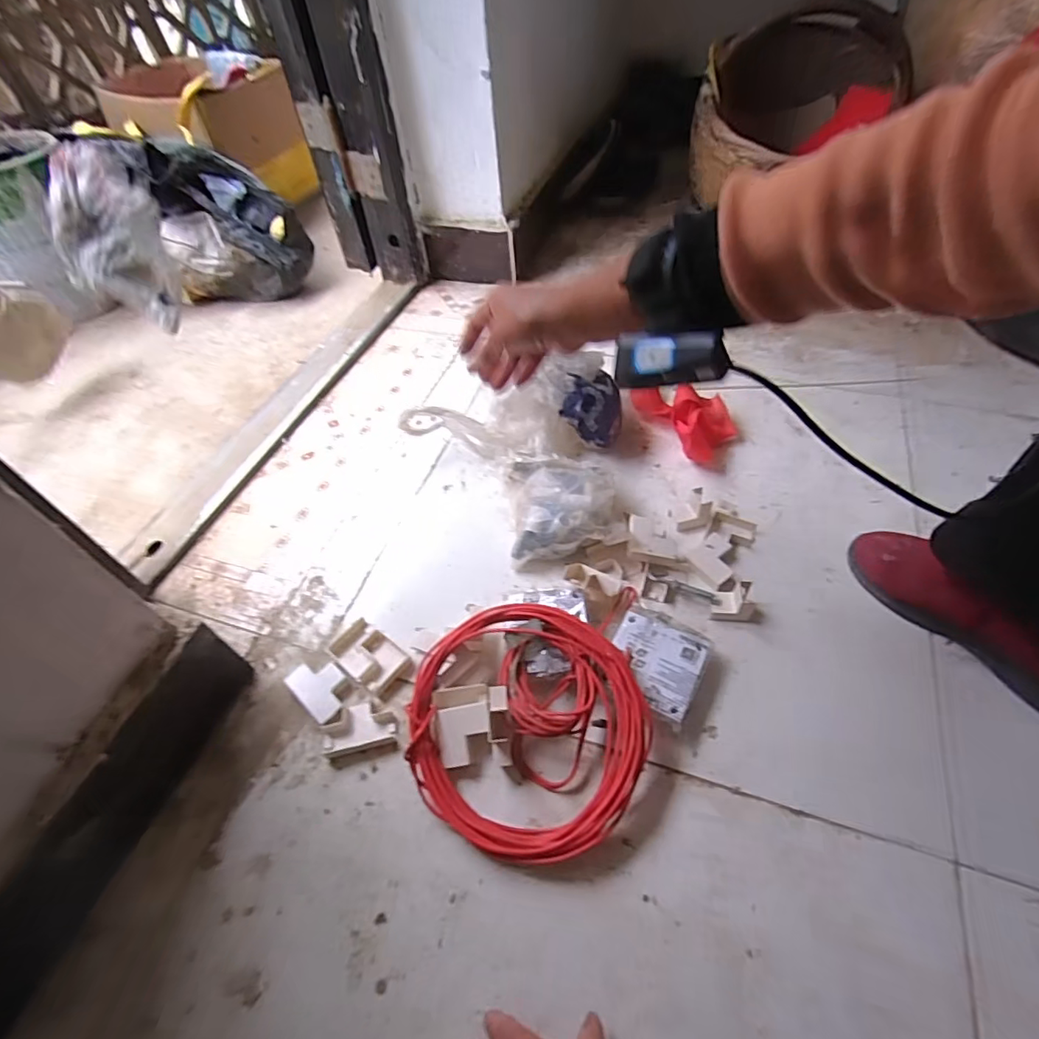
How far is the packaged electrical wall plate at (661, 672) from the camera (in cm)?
52.9
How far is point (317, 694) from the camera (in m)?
0.54
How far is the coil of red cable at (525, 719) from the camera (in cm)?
48.8
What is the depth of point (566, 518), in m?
0.62
